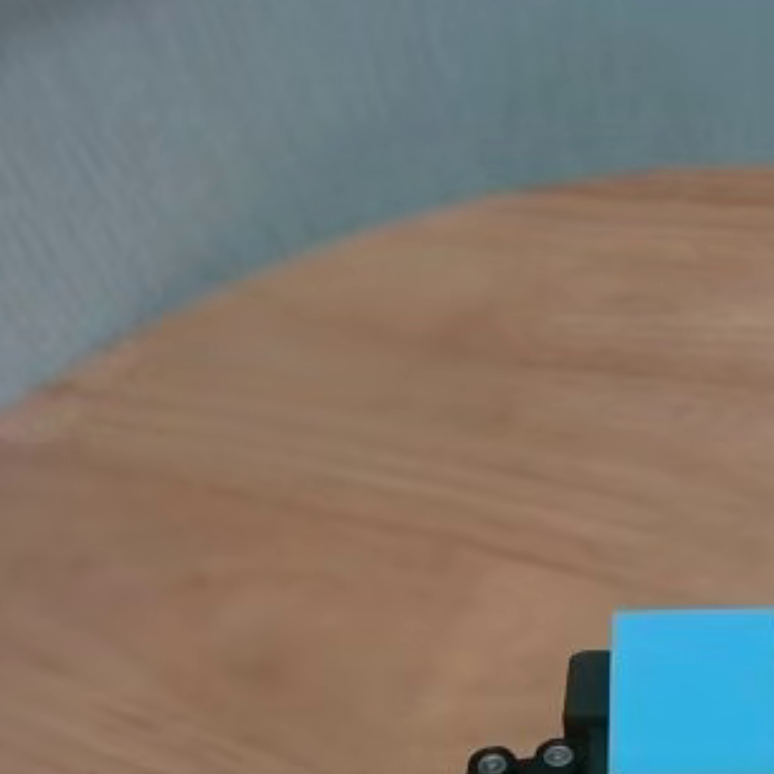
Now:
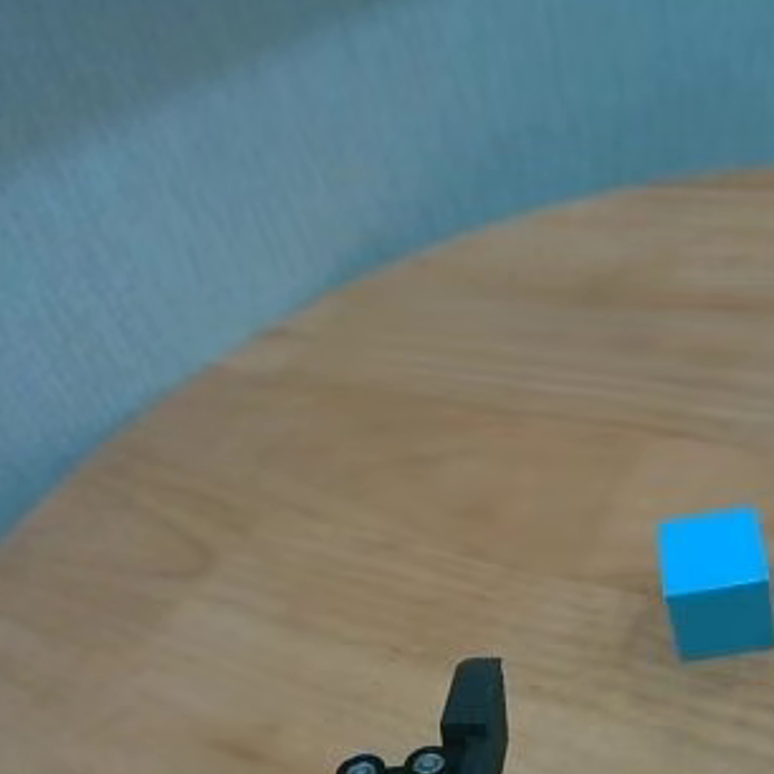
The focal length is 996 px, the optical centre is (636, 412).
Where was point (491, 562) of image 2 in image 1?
[269, 755]
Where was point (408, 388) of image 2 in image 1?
[205, 474]
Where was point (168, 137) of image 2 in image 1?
out of view
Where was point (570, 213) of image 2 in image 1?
[433, 226]
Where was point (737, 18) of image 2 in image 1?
out of view
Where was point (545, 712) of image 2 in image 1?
out of view
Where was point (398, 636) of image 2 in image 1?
out of view
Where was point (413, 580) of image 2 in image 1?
out of view
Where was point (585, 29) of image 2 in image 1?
out of view
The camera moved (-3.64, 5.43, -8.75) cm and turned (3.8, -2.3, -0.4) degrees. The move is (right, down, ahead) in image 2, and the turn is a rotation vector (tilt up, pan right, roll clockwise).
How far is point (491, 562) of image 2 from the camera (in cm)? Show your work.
In image 1: (269, 755)
Lens distortion: small
Without the rotation = (269, 755) rotated by (-3.8, 2.3, 0.4) degrees = (303, 823)
Parallax in y = 823 - 562 = 261 px
Pixels from centre = 823 - 412 = 411 px
Depth = (focal length * move down - pixels from centre * move ahead) / parallax = (996 * 5.43 - 411 * (-8.75)) / 261 = (5408.28 - (-3596.25)) / 261 = 9004.53 / 261 = 34.5 cm
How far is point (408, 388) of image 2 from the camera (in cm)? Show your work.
In image 1: (205, 474)
Lens distortion: small
Without the rotation = (205, 474) rotated by (-3.8, 2.3, 0.4) degrees = (249, 536)
Parallax in x = 249 - 408 = -159 px
Pixels from centre = 249 - 636 = -387 px
Depth = (focal length * move right - pixels from centre * move ahead) / parallax = (996 * (-3.64) - (-387) * (-8.75)) / (-159) = (-3625.44 - 3386.25) / (-159) = -7011.69 / (-159) = 44.1 cm
